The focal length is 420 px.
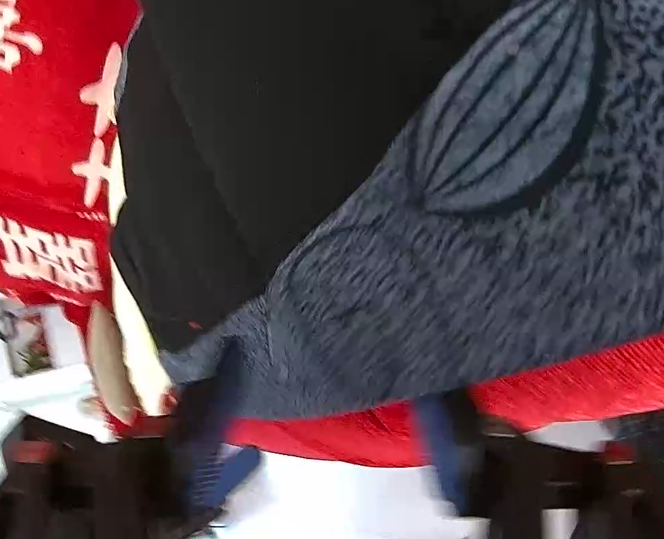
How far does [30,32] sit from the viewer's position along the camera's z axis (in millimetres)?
382

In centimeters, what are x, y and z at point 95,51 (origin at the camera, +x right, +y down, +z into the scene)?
(-32.7, -29.7, 45.2)

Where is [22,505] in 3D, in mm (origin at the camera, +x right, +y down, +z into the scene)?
(-66, 53, 61)

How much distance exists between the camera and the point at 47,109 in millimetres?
523

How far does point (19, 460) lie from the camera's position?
0.232ft

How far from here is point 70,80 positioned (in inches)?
19.07

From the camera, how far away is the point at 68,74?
47.3cm

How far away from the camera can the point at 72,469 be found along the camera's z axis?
75mm

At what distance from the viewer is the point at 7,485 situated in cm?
6.5

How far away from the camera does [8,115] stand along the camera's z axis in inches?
20.04

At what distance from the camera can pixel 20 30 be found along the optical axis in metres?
0.37

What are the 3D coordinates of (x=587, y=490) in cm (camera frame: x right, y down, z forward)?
(5.6, 4.9, 6.9)
